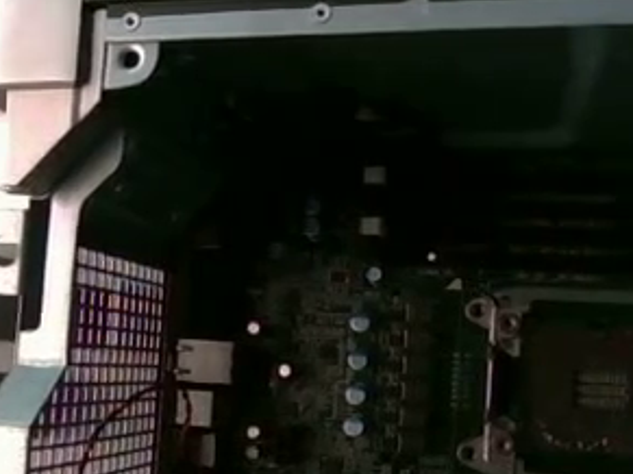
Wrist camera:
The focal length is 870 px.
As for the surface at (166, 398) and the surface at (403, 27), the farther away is the surface at (166, 398).
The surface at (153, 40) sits 195 mm from the camera.
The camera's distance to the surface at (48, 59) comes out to 197 mm.
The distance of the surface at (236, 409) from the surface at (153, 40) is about 129 mm.
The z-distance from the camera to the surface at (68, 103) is 196 mm.
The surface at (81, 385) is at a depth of 208 mm.
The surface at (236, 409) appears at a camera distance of 276 mm.
